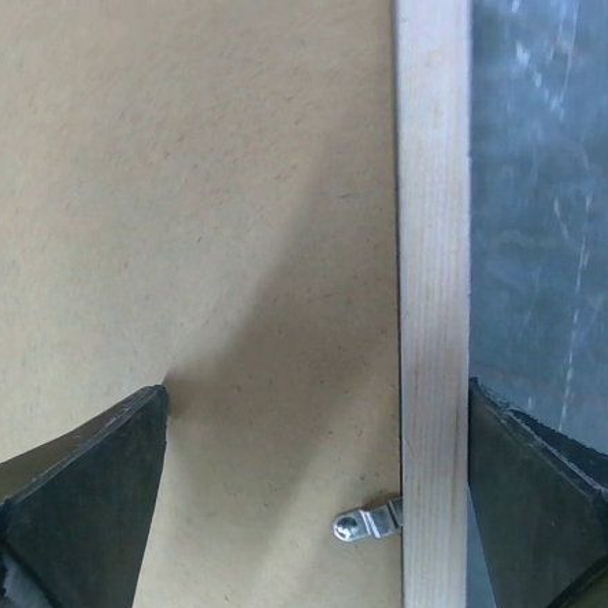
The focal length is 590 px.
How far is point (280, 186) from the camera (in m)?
0.148
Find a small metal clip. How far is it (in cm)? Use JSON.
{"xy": [378, 521], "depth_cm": 15.4}
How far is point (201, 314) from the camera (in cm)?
15.4
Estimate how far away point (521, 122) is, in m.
0.144
